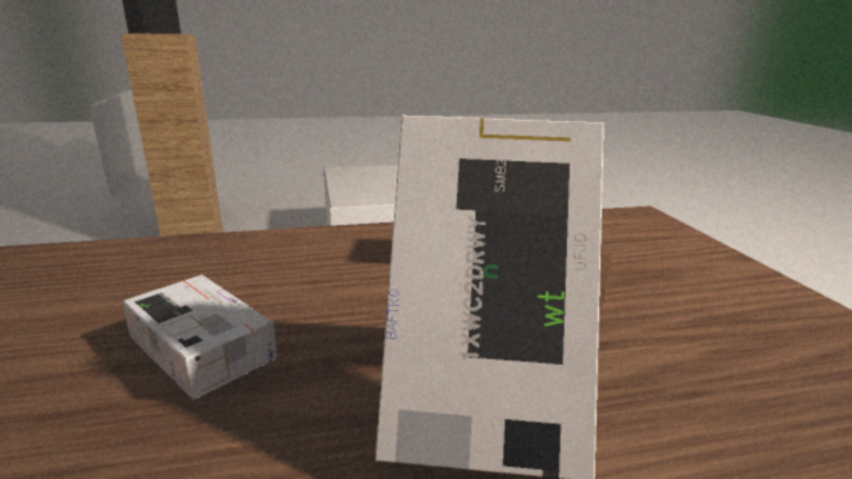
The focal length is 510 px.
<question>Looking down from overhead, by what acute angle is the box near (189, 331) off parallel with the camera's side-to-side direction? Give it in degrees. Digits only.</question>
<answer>42</answer>
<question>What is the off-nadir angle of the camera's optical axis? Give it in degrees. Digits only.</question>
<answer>67</answer>
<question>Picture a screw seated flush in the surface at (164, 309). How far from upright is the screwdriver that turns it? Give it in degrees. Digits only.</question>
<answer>0</answer>
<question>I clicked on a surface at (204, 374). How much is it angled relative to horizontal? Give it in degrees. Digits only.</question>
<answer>90</answer>
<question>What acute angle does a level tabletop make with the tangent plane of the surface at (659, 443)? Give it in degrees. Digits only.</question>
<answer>0</answer>
